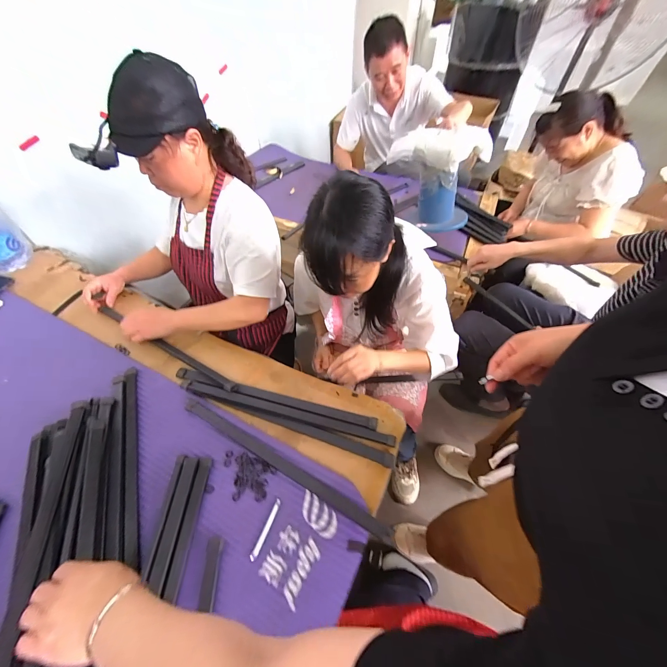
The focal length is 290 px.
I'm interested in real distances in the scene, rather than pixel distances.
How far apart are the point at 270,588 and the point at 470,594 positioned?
741 mm

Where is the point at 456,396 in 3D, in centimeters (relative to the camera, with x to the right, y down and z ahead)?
(55.0, 28.3, 130.1)

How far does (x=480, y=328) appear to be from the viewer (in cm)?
99.4

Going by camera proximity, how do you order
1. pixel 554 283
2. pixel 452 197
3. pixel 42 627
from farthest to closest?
pixel 554 283
pixel 452 197
pixel 42 627

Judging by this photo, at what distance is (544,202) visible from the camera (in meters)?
1.340

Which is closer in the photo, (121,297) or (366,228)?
(366,228)

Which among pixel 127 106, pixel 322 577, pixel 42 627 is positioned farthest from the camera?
pixel 127 106

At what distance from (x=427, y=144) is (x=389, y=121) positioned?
750mm

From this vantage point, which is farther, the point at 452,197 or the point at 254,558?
the point at 452,197

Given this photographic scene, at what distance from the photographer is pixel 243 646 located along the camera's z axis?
0.203 metres

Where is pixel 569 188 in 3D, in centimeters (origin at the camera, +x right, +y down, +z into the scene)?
(96.4, -59.3, 119.2)

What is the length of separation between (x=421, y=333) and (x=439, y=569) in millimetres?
766

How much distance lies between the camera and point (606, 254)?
35.07 inches

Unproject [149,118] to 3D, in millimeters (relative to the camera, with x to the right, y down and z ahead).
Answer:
(-358, -418, 569)

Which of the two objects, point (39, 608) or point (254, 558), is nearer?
point (39, 608)

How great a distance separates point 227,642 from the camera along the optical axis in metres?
0.209

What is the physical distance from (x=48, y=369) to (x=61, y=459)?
34.4 cm

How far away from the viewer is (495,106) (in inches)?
84.01

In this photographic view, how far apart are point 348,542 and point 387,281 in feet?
1.751

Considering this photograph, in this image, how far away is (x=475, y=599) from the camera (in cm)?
82.6

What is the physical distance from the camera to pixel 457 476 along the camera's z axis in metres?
1.104

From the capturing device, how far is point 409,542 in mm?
942

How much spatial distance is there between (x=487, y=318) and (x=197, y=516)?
973mm
